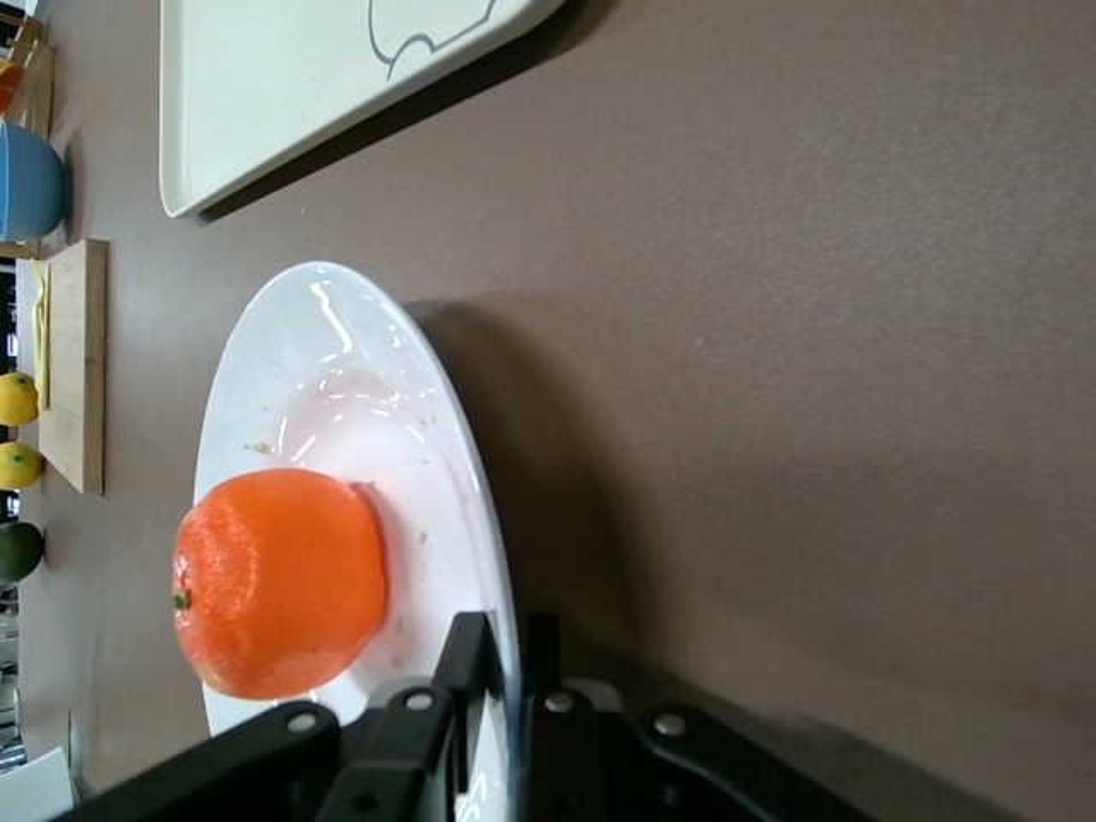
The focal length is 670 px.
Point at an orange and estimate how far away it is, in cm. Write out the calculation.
Position in the image: (279, 564)
Edge pixels: (174, 589), (385, 576)
Size in pixels = √((385 - 174)² + (589 - 576)²) = 211 px
True size ≈ 6.3 cm
Distance from the camera = focal length · true size / size in pixels = 670 · 6.3 / 211 = 20.0 cm
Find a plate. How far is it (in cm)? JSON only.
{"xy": [333, 386], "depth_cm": 24.0}
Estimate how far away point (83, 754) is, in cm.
72.5
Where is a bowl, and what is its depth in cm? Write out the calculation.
Position in the image: (36, 192)
Edge pixels: (35, 134), (35, 238)
Size in pixels = 238 - 134 = 104 px
True size ≈ 11.5 cm
Distance from the camera = focal length · true size / size in pixels = 670 · 11.5 / 104 = 74.1 cm
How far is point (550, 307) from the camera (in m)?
0.177
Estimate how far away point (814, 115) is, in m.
0.125
